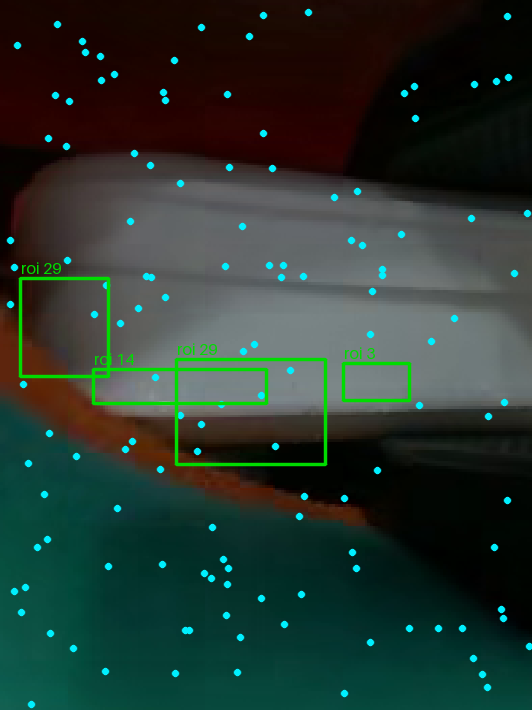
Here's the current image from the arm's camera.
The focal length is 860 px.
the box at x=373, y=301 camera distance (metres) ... 0.075
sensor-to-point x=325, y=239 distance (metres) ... 0.074
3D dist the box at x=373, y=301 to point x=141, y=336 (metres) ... 0.021
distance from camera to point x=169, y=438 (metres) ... 0.071
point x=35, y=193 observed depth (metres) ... 0.070
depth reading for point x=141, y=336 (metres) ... 0.069
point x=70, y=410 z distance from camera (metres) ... 0.065
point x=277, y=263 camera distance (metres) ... 0.072
